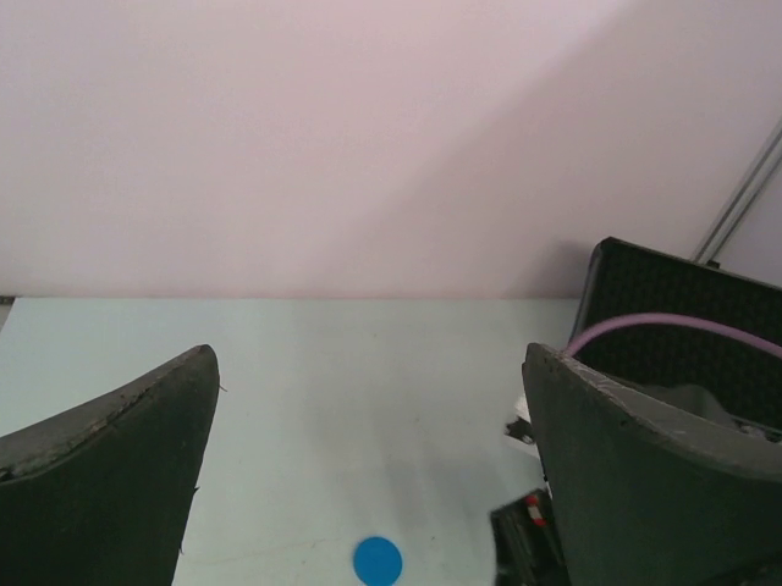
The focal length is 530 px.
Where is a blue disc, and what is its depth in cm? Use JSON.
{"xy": [378, 556], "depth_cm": 53.2}
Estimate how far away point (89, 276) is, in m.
0.737
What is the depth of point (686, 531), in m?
0.072
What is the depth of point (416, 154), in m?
0.720
